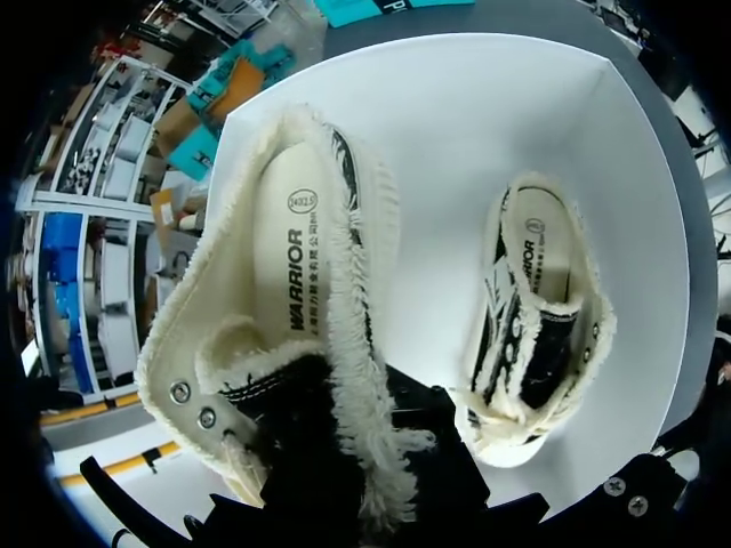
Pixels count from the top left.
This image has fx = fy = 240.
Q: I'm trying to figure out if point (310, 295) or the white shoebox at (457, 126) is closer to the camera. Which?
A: Point (310, 295) is closer.
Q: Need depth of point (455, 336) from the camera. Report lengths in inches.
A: Around 8.3 in.
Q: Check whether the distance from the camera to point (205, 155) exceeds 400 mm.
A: yes
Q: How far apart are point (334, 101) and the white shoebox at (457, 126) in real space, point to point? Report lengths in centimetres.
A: Straight line: 17.1 cm.
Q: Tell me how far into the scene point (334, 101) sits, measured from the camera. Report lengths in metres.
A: Depth: 0.261 m.
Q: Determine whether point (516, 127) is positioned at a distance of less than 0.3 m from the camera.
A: yes
